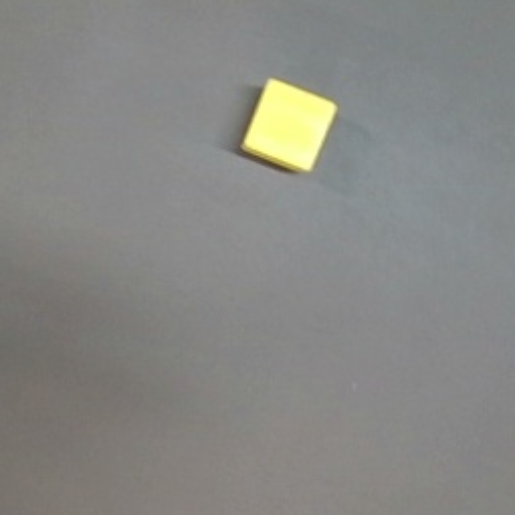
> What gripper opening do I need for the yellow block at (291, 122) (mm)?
I'd say 49 mm.
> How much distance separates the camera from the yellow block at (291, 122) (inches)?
Depth: 20.8 in.
